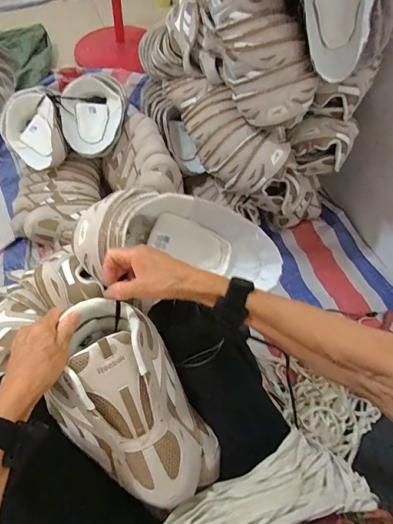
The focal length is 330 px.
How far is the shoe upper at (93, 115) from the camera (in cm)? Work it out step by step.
Endpoints: (92, 72), (92, 158)
Real span ≈ 23.7 cm
Apparent span = 158 - 72 = 86 px
Distance = focal length · real span / apparent span = 330 · 23.7 / 86 = 90.9 cm
